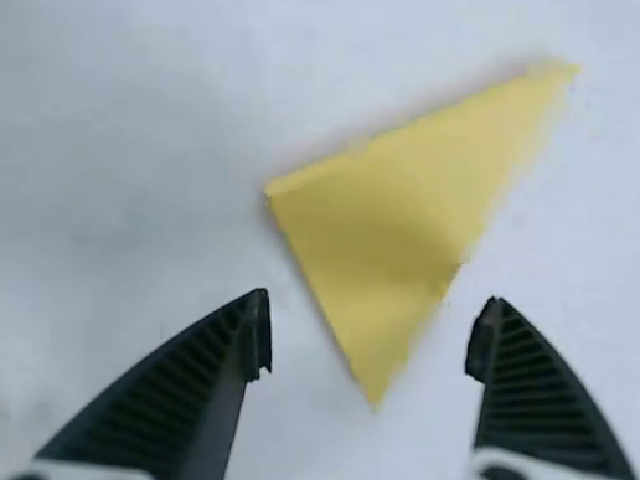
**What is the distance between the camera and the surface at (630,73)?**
12.0cm

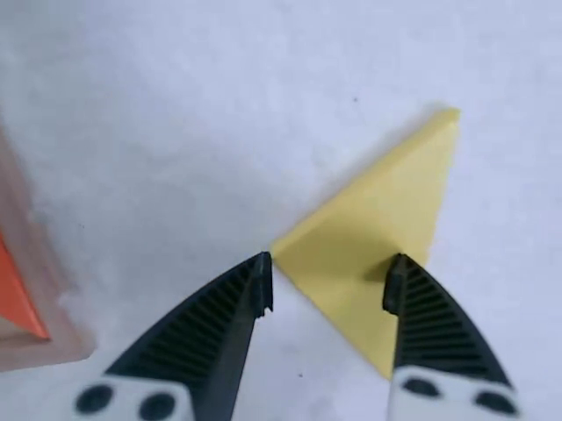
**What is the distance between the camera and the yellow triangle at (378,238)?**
14.2cm

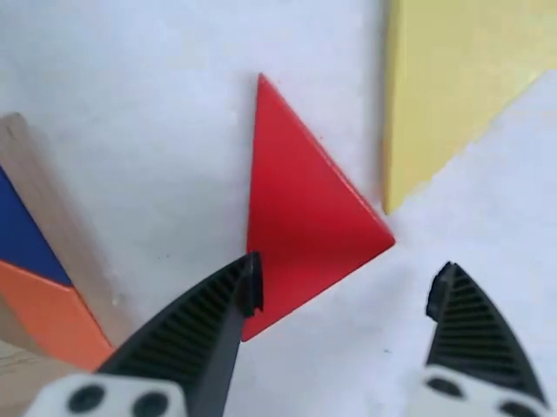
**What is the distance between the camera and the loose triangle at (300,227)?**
12.8cm

